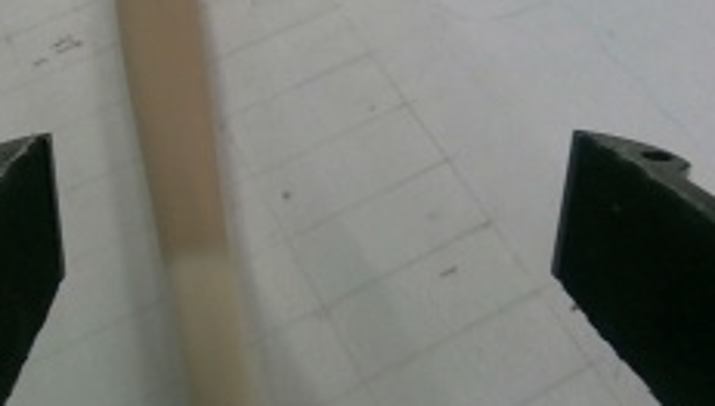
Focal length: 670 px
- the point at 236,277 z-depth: 6 in
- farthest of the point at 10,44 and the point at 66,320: the point at 10,44
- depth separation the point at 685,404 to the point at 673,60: 4 in
